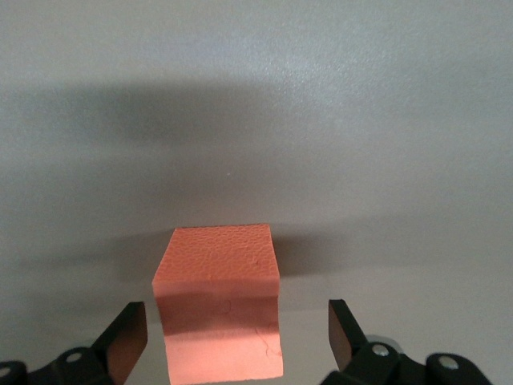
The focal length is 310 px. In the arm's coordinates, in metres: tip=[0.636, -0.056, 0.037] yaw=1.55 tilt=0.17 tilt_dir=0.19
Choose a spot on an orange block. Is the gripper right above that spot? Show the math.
Orange block: at (218, 305)
Going straight down, the gripper lands at: (238, 306)
Offset right in the image ≈ -0.008 m
Offset up in the image ≈ 0.014 m
Image right, in the arm's axes = (cos(yaw), sin(yaw)) = (cos(1.55), sin(1.55)) = (0.021, 1.000)
Image up, in the arm's axes = (-sin(yaw), cos(yaw)) = (-1.000, 0.021)
Move = offset right · image right + offset up · image up = -0.008 · (0.021, 1.000) + 0.014 · (-1.000, 0.021) = (-0.014, -0.008) m
New position = tip + move = (0.636, -0.056) + (-0.014, -0.008) = (0.622, -0.064) m
Distance to move = √((-0.014)² + (-0.008)²) = 0.016 m
Lined up (within 0.02 m)? 0.016 < 0.02, so yes
